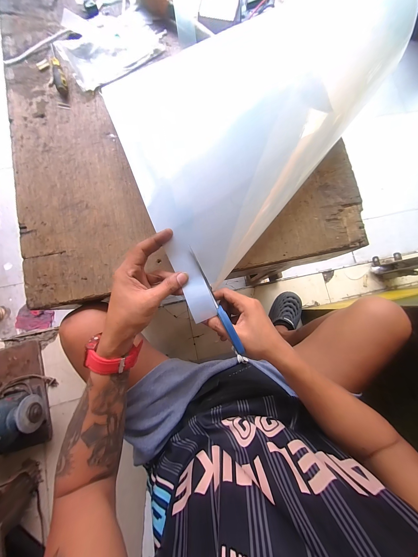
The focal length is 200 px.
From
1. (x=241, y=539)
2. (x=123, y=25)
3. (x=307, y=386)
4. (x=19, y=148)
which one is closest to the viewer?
(x=241, y=539)

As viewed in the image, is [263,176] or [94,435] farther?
[263,176]

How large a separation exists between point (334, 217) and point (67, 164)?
0.519 metres

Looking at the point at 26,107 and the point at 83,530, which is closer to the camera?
the point at 83,530

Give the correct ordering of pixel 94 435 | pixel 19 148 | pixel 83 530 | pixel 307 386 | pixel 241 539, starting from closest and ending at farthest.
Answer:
pixel 241 539 < pixel 83 530 < pixel 94 435 < pixel 307 386 < pixel 19 148

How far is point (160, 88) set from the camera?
378 millimetres

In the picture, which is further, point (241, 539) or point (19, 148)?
point (19, 148)

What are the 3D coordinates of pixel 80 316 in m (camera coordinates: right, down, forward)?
(-0.227, 0.068, 0.361)

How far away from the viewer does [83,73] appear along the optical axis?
39.3 cm

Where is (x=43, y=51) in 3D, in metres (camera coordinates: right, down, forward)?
(-0.326, -0.447, 0.401)

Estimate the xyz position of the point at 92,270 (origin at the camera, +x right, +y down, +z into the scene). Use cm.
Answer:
(-20.5, -1.4, 36.0)

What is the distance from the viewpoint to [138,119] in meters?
0.350

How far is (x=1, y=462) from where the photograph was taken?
75.8cm

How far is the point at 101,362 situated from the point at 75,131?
423mm

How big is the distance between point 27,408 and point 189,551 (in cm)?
72.8

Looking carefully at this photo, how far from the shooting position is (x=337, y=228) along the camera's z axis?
39.7 cm

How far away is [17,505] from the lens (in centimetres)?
69.2

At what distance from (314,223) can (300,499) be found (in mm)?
400

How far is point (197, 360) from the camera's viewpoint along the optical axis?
2.669 ft

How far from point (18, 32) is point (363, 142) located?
175.4 cm

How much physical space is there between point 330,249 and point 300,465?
341 millimetres

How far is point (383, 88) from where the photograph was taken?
1309 millimetres

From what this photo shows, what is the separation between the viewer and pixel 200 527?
7.96 inches
